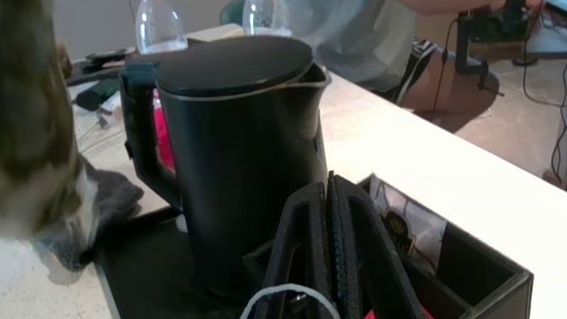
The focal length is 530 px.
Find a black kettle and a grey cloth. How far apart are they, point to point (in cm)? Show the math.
Black kettle: pixel (240, 86), depth ≈ 34.6 cm
Grey cloth: pixel (356, 25), depth ≈ 113.7 cm
Offset across the image ≈ 38.0 cm
Depth offset = 113.7 - 34.6 = 79.1 cm
Distance = √(offset across the image² + depth offset²) = √(38.0² + 79.1²) = 87.8 cm
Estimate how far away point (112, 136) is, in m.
0.778
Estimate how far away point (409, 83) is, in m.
1.398
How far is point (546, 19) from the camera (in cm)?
114.7
